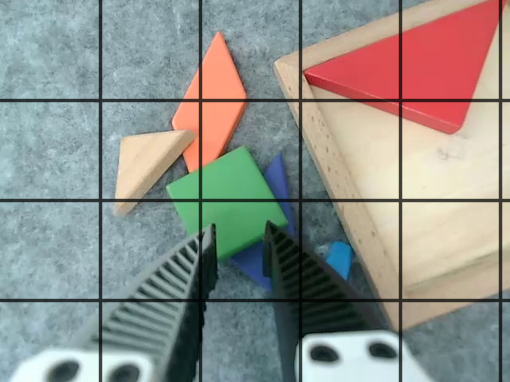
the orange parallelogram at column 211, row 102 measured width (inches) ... 1.1
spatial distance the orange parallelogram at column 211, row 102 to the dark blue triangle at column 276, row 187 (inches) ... 1.9
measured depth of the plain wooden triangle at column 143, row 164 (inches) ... 6.0
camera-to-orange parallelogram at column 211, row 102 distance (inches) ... 6.2
